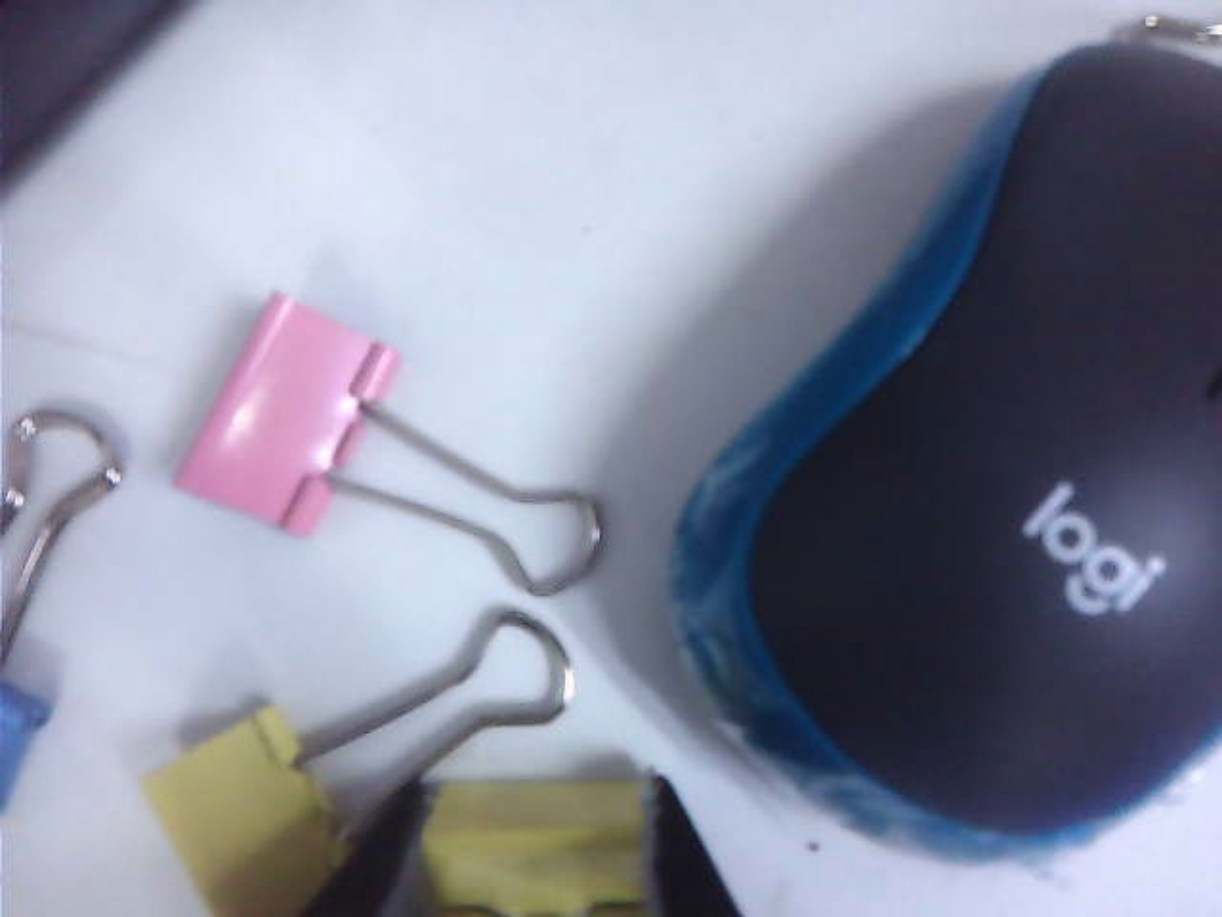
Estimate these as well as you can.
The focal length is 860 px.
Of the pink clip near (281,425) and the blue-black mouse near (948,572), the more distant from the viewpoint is the pink clip.
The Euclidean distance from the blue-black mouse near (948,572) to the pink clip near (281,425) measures 0.08m.
